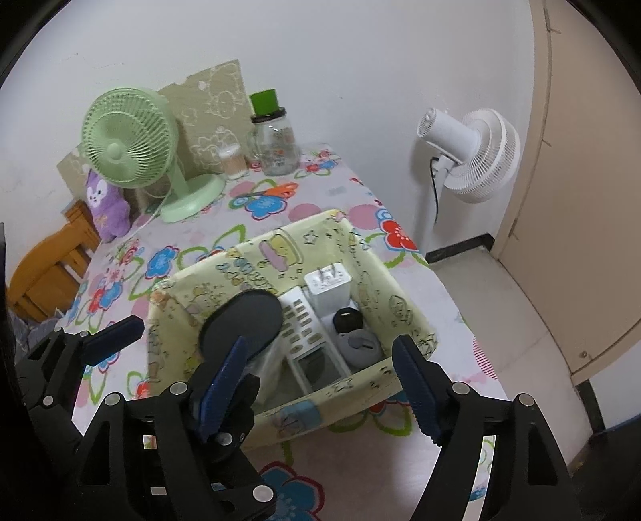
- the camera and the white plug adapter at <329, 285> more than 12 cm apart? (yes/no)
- Yes
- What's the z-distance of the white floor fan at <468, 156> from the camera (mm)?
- 494 mm
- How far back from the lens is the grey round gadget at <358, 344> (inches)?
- 8.4 in
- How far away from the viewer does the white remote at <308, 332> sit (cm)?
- 22.1 cm
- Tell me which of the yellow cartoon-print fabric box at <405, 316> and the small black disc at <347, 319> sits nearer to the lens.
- The yellow cartoon-print fabric box
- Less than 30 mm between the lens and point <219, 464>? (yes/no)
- No
